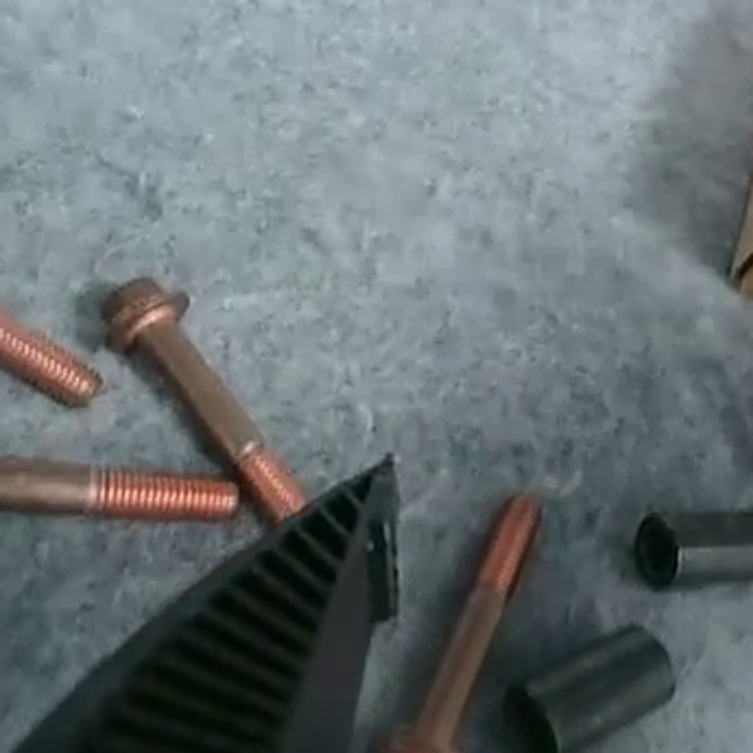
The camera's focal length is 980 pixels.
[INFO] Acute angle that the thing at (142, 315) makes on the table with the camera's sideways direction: 55°
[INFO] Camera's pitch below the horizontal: 54°
